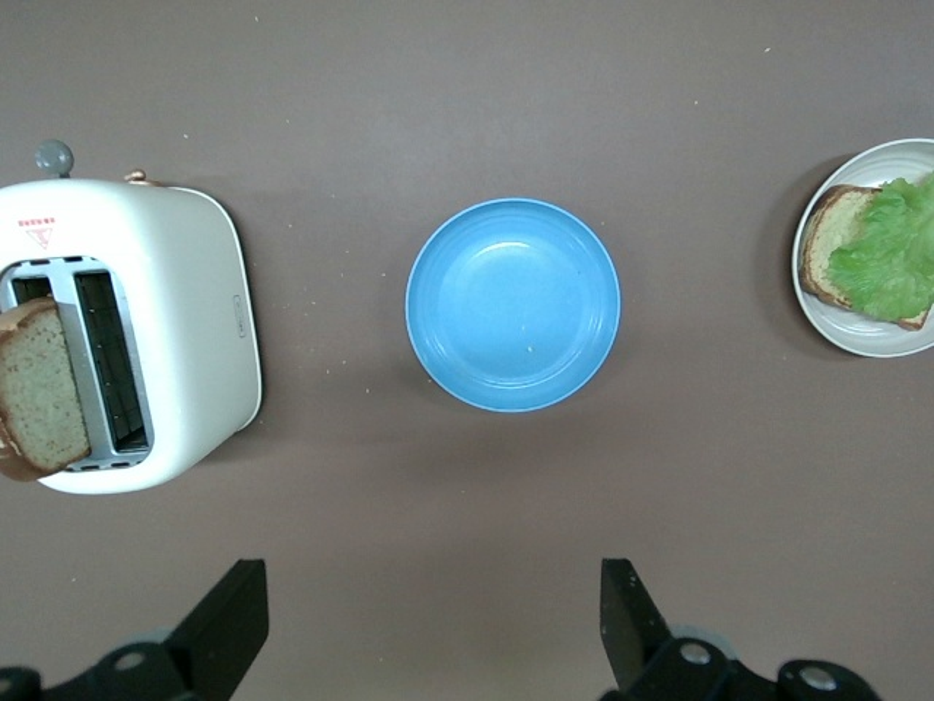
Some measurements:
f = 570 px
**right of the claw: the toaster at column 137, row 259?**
No.

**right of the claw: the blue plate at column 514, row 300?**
Yes.

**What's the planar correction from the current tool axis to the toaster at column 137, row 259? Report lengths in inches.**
8.4 in to the left and 4.3 in up.

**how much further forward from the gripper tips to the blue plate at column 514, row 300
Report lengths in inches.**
15.0 in.

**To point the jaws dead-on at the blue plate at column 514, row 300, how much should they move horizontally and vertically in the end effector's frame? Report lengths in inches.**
2.0 in to the right and 3.3 in up.

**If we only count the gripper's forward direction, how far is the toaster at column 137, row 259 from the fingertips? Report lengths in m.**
0.221 m.

